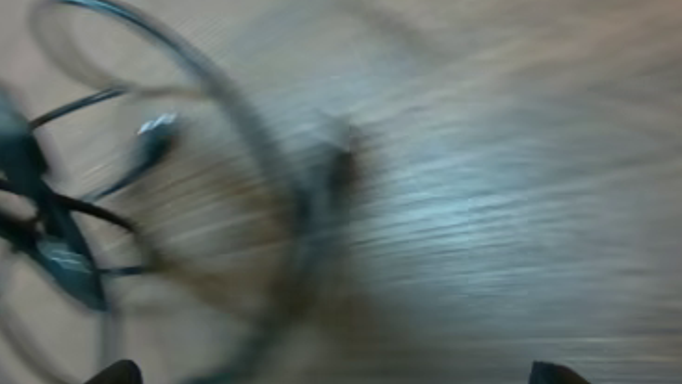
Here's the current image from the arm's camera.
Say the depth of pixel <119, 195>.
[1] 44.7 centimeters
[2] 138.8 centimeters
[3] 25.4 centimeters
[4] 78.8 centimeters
3
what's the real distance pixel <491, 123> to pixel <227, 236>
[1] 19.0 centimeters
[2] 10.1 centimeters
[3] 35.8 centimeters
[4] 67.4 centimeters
2
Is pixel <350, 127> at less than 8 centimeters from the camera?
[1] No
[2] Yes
1
